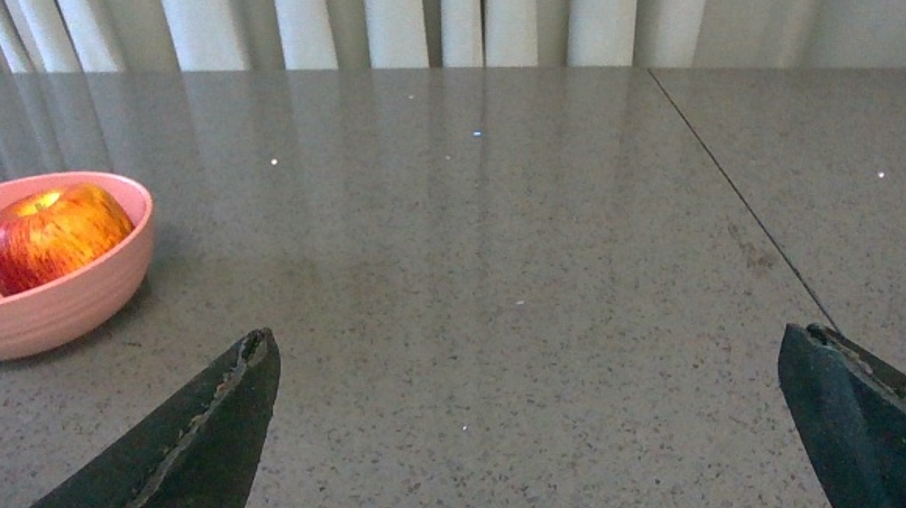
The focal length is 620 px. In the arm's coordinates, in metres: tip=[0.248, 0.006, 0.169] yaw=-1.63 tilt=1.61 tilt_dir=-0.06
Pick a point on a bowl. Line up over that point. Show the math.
Bowl: pixel (55, 290)
Where the gripper would land: below the picture
Error right in the picture ≈ -0.199 m
Error up in the picture ≈ 0.153 m
Picture right, in the arm's axes = (cos(yaw), sin(yaw)) = (cos(-1.63), sin(-1.63)) = (-0.059, -0.998)
Picture up, in the arm's axes = (-sin(yaw), cos(yaw)) = (0.998, -0.059)
Move = error right × picture right + error up × picture up = -0.199 × (-0.059, -0.998) + 0.153 × (0.998, -0.059) = (0.164, 0.190) m
Target = tip + move = (0.248, 0.006) + (0.164, 0.190) = (0.412, 0.196) m
Length of the move = √(0.164² + 0.190²) = 0.251 m
Already lined up (within 0.02 m)? 0.251 ≥ 0.02, so no
